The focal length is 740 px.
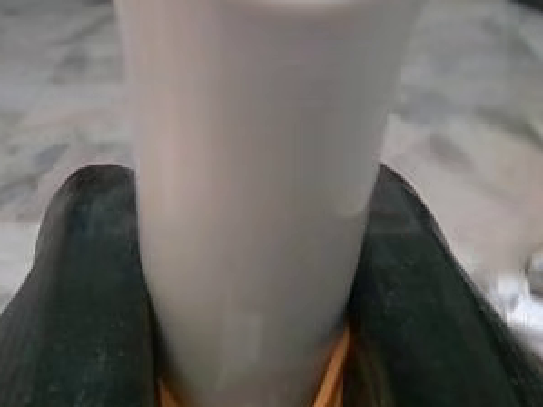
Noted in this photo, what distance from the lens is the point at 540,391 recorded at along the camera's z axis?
72 mm

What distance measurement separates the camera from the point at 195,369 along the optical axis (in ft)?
0.228

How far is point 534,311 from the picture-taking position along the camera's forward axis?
1.124 meters

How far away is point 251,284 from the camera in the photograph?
6.4 centimetres

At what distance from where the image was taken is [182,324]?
0.067 metres

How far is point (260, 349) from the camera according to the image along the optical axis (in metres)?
0.068

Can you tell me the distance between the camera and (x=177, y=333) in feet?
0.222

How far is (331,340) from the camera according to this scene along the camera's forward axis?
73 mm

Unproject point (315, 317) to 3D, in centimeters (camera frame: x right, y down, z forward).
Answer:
(0.4, 1.0, 6.9)

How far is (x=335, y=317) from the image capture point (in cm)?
7.1
